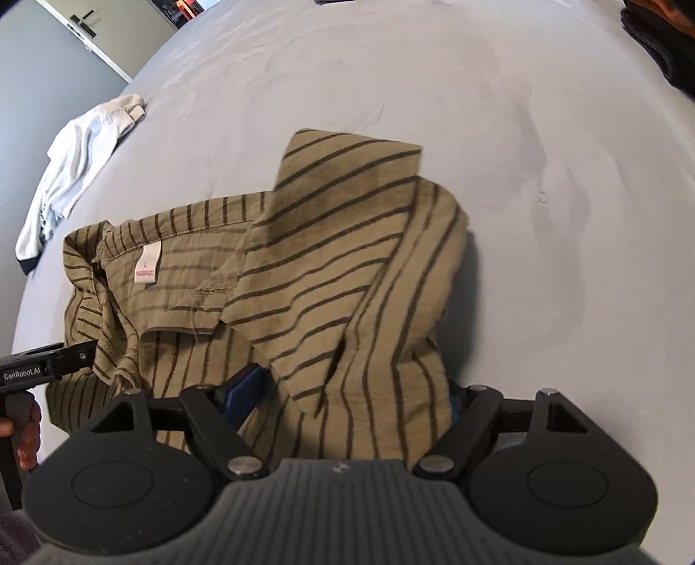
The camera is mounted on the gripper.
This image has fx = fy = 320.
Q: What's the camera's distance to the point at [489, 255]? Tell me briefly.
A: In this image, the depth of the point at [489, 255] is roughly 156 millimetres.
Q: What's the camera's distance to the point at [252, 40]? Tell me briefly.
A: In this image, the depth of the point at [252, 40] is roughly 427 millimetres.
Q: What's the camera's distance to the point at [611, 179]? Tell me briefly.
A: In this image, the depth of the point at [611, 179] is roughly 141 millimetres.
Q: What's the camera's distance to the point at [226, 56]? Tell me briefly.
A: In this image, the depth of the point at [226, 56] is roughly 436 millimetres.
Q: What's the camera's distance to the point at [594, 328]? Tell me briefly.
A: In this image, the depth of the point at [594, 328] is roughly 122 millimetres.
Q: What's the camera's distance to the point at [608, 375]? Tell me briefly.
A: In this image, the depth of the point at [608, 375] is roughly 111 millimetres.
